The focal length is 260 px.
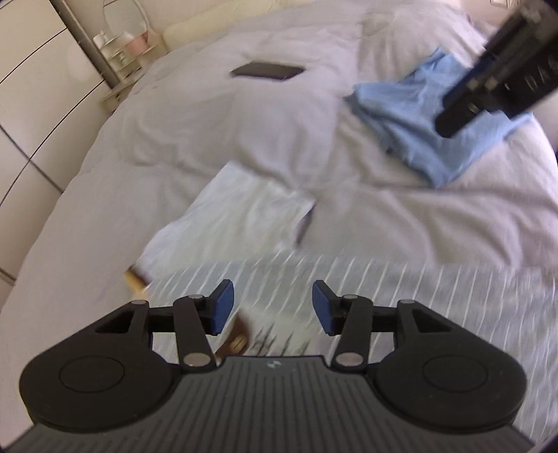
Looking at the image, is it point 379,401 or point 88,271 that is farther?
point 88,271

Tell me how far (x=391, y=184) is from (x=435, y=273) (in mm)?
129

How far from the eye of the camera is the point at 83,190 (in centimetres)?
70.9

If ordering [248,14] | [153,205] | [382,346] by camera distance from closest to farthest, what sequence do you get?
[382,346] → [153,205] → [248,14]

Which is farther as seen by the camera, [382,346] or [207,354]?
[382,346]

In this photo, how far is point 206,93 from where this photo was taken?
1.610 ft

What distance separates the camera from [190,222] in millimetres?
390

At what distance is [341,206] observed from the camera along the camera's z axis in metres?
0.314

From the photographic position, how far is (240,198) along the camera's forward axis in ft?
1.254

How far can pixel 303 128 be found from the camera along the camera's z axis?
39.5cm

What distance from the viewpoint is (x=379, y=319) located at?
0.085 metres

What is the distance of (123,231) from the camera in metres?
0.465

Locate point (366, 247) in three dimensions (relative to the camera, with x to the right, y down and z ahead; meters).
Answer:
(0.101, 0.028, 0.269)

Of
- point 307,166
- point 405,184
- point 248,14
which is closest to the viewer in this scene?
point 405,184

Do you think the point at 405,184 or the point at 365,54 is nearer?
the point at 405,184

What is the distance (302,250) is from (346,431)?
26.6 cm

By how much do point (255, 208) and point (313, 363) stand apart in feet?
1.018

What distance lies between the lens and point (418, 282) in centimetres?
22.3

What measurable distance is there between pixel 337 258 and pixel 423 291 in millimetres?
102

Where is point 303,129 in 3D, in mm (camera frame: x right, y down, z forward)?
(48, -147, 394)

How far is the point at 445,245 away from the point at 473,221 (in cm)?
4.5

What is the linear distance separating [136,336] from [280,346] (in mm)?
208

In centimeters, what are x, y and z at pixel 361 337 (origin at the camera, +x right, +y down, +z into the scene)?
(2.6, 3.5, 6.9)
